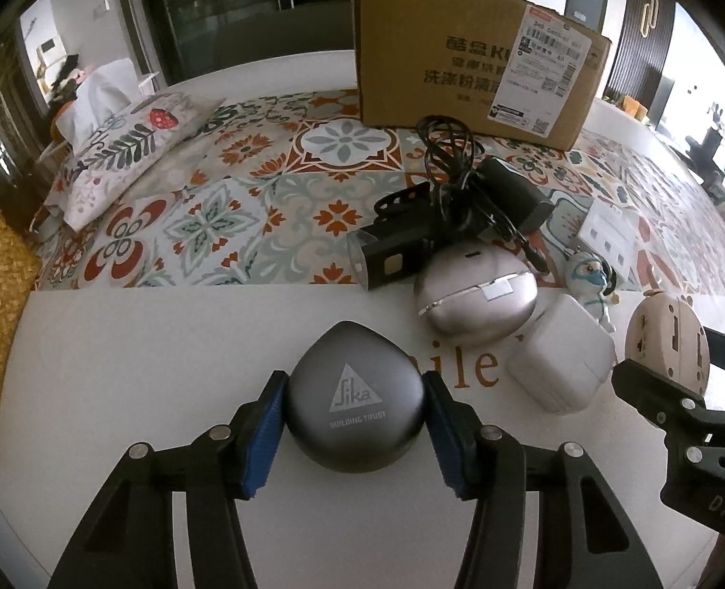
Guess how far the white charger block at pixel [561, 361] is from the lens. Estimated at 4 in.
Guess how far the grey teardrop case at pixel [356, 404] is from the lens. Estimated at 4 in.
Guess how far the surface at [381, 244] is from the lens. Estimated at 5 in.
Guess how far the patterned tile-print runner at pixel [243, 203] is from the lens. Estimated at 8 in.
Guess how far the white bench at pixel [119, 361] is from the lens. Estimated at 5 in.
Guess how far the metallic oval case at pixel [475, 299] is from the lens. Estimated at 5 in.
